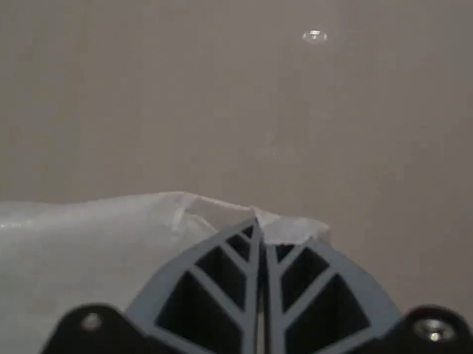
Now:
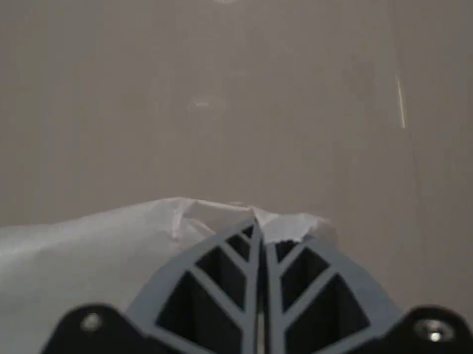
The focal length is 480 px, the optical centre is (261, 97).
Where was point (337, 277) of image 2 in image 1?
on the gripper
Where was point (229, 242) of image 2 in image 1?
on the gripper
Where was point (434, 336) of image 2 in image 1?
on the gripper
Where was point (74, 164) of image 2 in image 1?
hidden
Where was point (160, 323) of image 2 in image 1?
on the gripper
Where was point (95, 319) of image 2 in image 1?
on the gripper
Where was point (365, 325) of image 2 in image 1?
on the gripper
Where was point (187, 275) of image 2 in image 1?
on the gripper
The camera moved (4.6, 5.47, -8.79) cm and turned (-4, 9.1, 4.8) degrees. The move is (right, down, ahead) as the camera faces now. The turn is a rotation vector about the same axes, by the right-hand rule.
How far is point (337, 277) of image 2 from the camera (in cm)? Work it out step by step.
In image 1: it moves with the camera, so can't triangulate
Estimated depth ≈ 9.5 cm
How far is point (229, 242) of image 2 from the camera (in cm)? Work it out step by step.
In image 1: it moves with the camera, so can't triangulate
Estimated depth ≈ 11.3 cm
